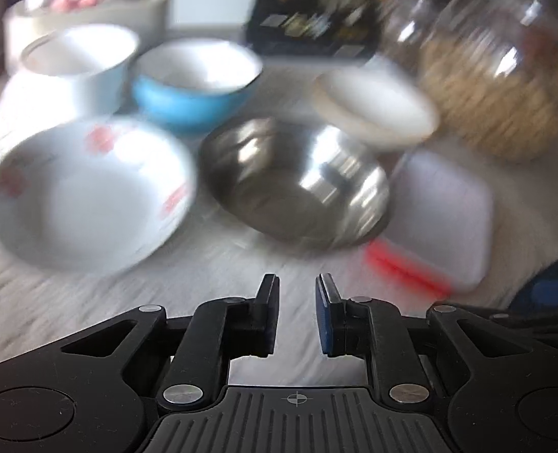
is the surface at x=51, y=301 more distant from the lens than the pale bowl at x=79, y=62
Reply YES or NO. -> NO
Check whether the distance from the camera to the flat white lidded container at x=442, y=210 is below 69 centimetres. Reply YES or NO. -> YES
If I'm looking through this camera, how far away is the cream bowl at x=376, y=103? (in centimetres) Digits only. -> 47.4
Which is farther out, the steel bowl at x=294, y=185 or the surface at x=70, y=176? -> steel bowl at x=294, y=185
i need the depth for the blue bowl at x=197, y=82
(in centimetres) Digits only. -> 44.8
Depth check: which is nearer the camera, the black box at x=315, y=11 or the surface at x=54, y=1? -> surface at x=54, y=1
